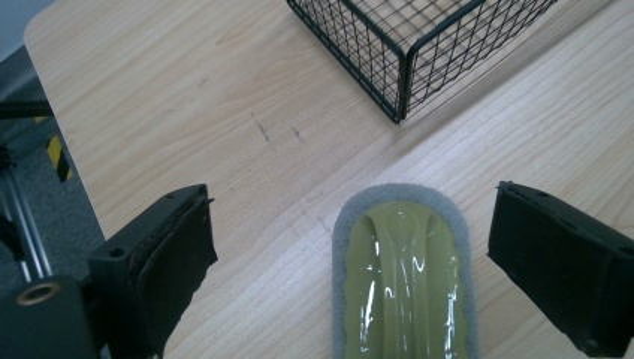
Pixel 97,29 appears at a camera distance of 0.323 meters.
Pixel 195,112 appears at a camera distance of 0.269 meters.
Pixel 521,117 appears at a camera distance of 0.216 meters.
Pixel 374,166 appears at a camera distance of 0.227 meters.
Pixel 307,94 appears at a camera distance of 0.253 meters.
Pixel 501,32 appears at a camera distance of 0.234 meters.
